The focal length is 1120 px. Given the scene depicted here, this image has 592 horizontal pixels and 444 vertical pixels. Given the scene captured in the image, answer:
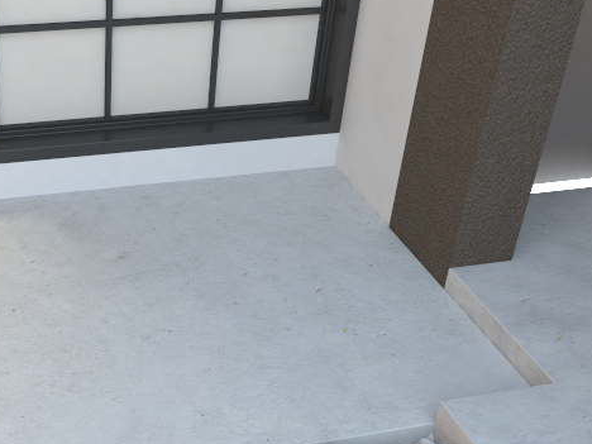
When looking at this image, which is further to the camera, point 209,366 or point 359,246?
point 359,246

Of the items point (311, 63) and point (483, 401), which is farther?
point (311, 63)

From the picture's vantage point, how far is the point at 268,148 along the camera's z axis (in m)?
3.25

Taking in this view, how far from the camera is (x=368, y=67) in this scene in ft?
10.2

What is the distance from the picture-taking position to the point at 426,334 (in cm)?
265

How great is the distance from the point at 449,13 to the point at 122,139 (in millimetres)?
908

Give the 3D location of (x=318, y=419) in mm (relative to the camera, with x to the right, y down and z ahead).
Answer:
(49, 410, 2325)

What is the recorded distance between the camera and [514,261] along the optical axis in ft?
9.42

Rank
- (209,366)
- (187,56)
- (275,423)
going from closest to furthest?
(275,423), (209,366), (187,56)

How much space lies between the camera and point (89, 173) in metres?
3.06

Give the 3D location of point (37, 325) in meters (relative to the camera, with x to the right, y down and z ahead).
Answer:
(-0.59, 0.23, 2.50)

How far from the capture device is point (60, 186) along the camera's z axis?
120 inches

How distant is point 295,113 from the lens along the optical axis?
3.32 meters

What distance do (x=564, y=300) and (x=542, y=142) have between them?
371mm

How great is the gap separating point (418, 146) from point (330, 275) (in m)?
0.39

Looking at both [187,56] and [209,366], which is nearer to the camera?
[209,366]

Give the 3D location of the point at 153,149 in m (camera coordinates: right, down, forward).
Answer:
(-0.39, -0.20, 3.10)

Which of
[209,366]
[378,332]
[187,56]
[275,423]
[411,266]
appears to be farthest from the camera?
[187,56]

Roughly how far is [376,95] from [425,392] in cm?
95

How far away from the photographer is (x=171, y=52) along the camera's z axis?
10.2ft

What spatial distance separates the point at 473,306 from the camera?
8.91 ft

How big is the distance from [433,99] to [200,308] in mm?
755

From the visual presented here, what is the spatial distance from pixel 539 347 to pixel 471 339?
0.55 feet
